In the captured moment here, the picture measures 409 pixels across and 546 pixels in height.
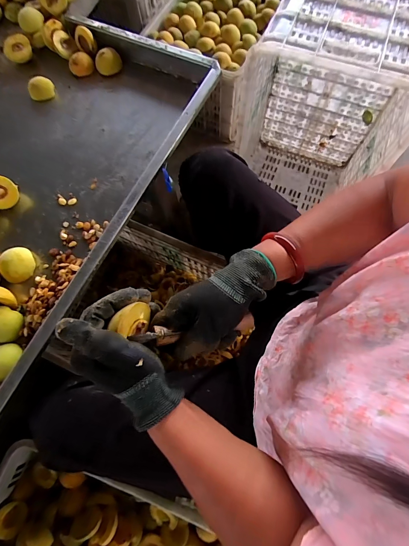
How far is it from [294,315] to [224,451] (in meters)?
0.21

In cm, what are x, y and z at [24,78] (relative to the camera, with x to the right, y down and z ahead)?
(-41.7, -44.9, 67.0)

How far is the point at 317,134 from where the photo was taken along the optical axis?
0.94 meters

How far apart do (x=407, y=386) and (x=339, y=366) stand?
2.72 inches

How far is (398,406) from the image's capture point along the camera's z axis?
197mm

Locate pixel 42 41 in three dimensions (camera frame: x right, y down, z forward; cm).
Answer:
(-38.1, -54.4, 68.0)

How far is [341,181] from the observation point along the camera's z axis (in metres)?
0.98

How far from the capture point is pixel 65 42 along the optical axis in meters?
0.67

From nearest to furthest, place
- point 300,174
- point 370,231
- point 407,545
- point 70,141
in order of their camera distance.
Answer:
point 407,545 < point 370,231 < point 70,141 < point 300,174

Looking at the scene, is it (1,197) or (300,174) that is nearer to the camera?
(1,197)

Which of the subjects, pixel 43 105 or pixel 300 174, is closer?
pixel 43 105

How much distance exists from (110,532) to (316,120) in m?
1.15

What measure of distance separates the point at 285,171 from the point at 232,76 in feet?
1.14

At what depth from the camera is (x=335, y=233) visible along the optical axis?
0.32 meters

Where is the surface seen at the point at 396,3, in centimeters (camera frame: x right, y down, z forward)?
(37.4, -52.5, 56.5)

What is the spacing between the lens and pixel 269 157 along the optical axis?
1.04 metres

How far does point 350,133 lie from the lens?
884 millimetres

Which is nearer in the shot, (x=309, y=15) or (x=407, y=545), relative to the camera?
(x=407, y=545)

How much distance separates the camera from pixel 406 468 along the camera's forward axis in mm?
169

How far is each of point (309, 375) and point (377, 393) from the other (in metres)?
0.10

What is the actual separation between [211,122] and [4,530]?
1207mm

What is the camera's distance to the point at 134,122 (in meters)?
0.63

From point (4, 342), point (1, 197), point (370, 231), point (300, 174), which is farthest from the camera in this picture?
point (300, 174)
